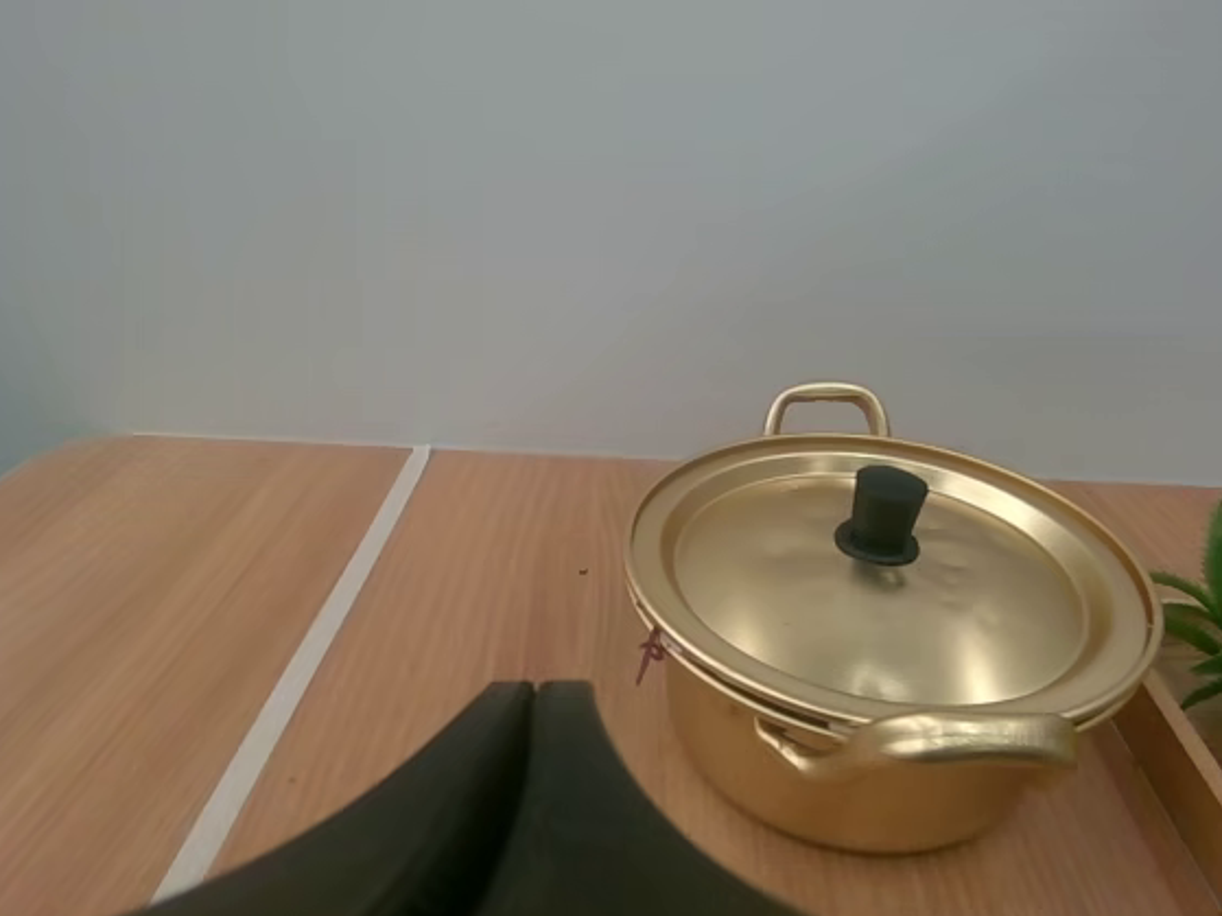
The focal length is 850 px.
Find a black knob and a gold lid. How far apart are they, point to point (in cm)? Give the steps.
Black knob: at (877, 536), depth ≈ 27.2 cm
Gold lid: at (1019, 611), depth ≈ 25.8 cm
Offset across the image ≈ 4.6 cm
Depth offset = 27.2 − 25.8 = 1.4 cm
Total distance = √(offset across the image² + depth offset²) = √(4.6² + 1.4²) = 4.8 cm
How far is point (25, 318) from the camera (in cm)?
46.4
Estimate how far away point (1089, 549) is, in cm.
28.6
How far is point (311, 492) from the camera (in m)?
0.45
